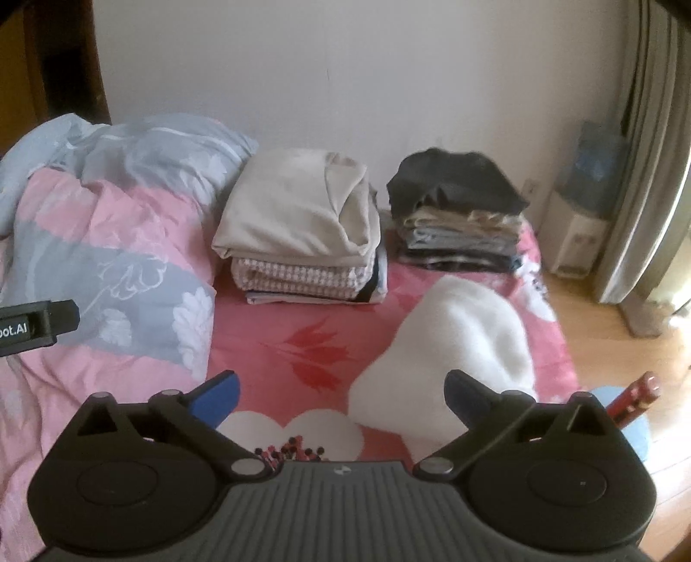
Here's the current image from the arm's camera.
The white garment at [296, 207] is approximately 0.225 m in width.
